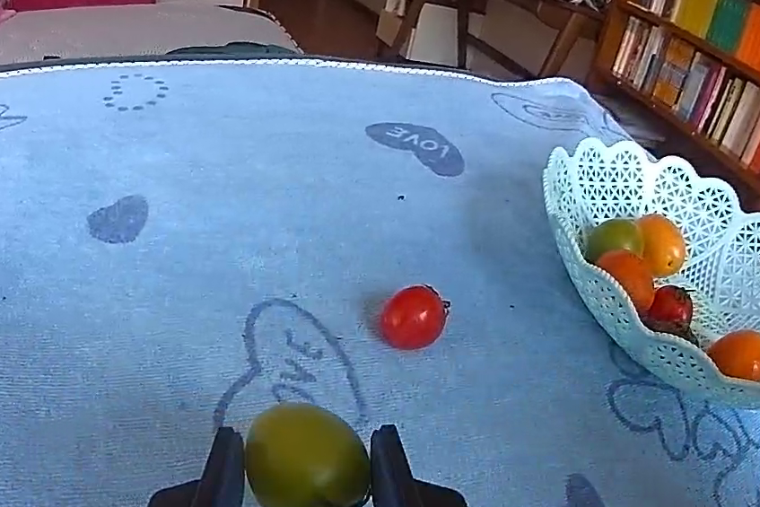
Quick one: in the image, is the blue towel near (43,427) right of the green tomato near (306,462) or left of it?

Left.

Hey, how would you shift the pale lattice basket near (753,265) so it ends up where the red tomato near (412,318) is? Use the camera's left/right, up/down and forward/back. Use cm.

Left by 26.1 centimetres / down by 3.2 centimetres / back by 6.4 centimetres.

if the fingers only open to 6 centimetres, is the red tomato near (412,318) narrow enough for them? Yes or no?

Yes.

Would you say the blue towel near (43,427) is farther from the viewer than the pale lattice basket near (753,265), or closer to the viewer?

Closer.

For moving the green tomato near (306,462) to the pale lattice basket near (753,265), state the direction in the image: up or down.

Up.

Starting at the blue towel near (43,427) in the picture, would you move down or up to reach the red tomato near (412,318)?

Up.

